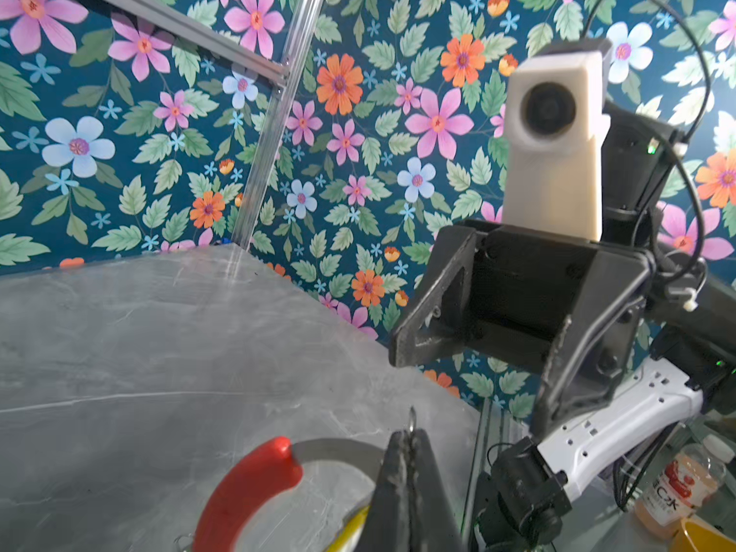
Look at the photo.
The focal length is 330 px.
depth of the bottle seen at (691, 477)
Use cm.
56.6 centimetres or so.

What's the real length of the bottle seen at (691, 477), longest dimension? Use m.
Roughly 0.198 metres at its longest.

